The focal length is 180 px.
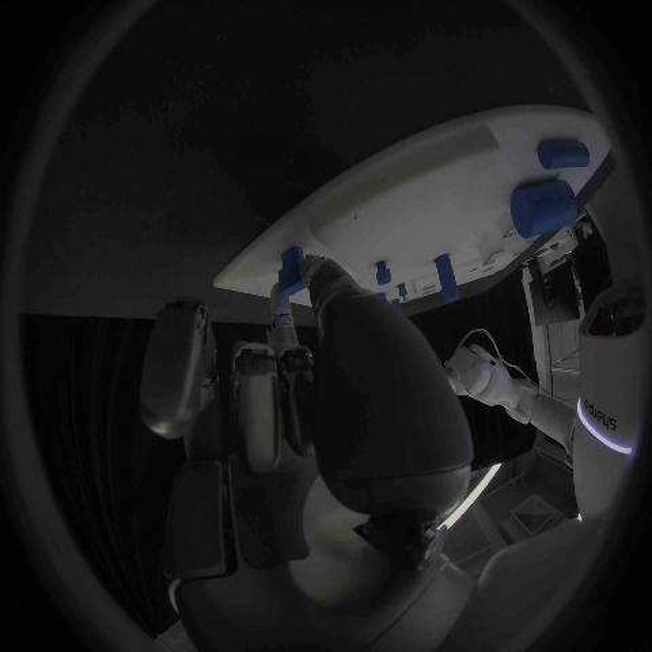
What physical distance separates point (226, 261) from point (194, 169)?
8.0 cm

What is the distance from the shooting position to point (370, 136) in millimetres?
69

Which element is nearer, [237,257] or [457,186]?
[457,186]

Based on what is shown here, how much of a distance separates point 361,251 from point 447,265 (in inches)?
3.86

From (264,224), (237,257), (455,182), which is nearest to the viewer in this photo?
(455,182)

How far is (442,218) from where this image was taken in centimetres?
9.8

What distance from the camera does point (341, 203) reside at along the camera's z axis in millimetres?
89

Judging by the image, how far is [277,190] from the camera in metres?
0.092

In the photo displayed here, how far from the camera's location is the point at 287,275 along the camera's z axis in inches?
5.11

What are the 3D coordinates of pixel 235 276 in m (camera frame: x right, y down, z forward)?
(-0.078, -0.035, 0.152)

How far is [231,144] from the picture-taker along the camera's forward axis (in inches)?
2.36

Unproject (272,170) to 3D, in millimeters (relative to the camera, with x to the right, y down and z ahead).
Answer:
(-25, -64, 79)

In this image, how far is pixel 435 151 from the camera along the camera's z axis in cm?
6.3

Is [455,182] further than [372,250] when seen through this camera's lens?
No

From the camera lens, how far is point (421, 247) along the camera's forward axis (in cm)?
13.5

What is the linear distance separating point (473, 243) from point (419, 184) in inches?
6.65

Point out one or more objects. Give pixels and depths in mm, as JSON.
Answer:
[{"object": "small blue peg", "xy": [290, 266], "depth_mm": 129}]

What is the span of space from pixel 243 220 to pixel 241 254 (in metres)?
0.032
